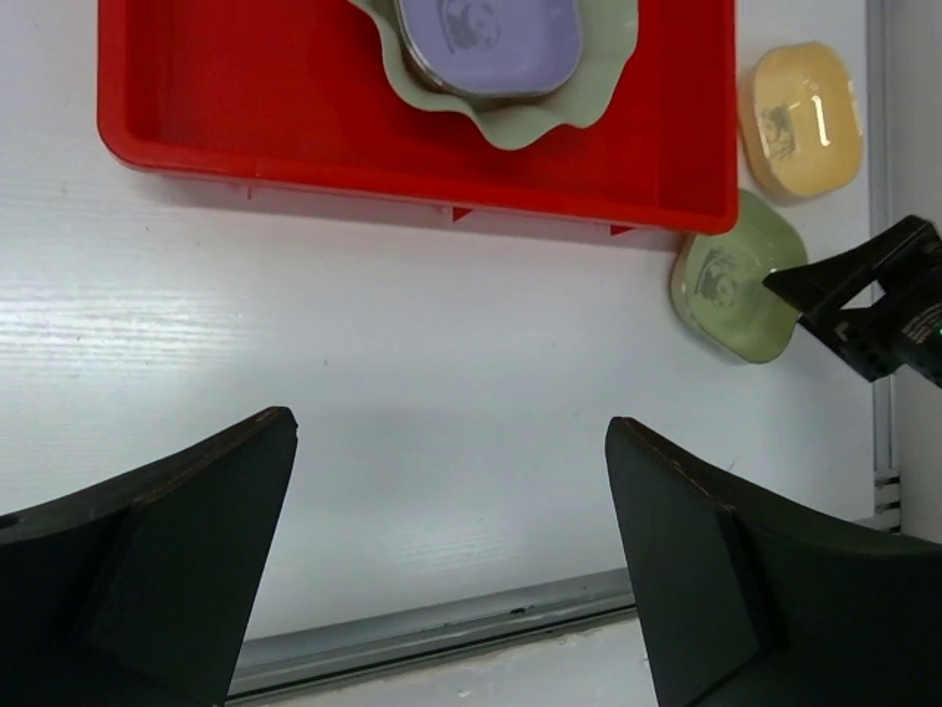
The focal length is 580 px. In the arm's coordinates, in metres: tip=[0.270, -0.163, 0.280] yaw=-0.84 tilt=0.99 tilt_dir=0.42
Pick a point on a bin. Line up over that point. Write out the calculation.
Bin: pixel (221, 103)
Going straight down, the gripper lands at: (296, 397)
Gap right in the image ≈ -0.052 m
Gap up in the image ≈ 0.190 m
Image right, in the arm's axes = (cos(yaw), sin(yaw)) = (cos(-0.84), sin(-0.84)) = (0.667, -0.745)
Image up, in the arm's axes = (-sin(yaw), cos(yaw)) = (0.745, 0.667)
Move = gap right · image right + gap up · image up = -0.052 · (0.667, -0.745) + 0.190 · (0.745, 0.667) = (0.107, 0.165) m
New position = tip + move = (0.270, -0.163) + (0.107, 0.165) = (0.377, 0.002) m
Length of the move = √(0.107² + 0.165²) = 0.197 m
Already lined up (within 0.02 m)? 0.197 ≥ 0.02, so no
